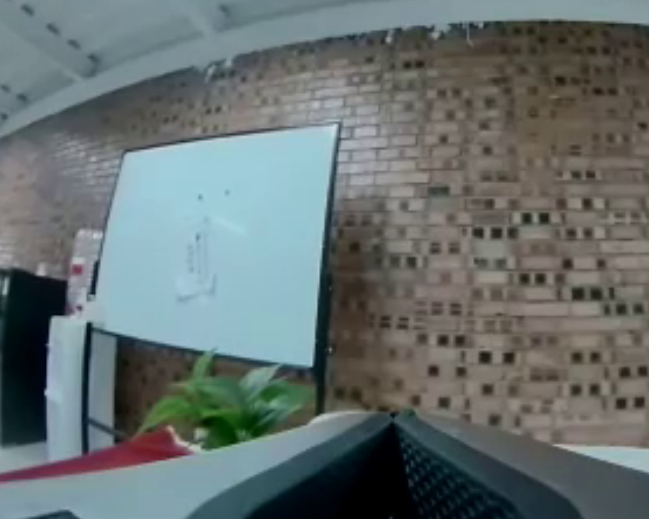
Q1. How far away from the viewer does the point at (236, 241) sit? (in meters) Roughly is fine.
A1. 1.6 m

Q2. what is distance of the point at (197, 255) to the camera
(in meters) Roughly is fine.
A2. 1.7 m

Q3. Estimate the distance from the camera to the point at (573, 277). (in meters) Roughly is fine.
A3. 1.4 m

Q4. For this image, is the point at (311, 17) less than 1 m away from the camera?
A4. No

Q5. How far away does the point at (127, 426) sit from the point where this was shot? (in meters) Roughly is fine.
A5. 2.2 m

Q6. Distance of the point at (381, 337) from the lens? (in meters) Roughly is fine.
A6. 1.7 m

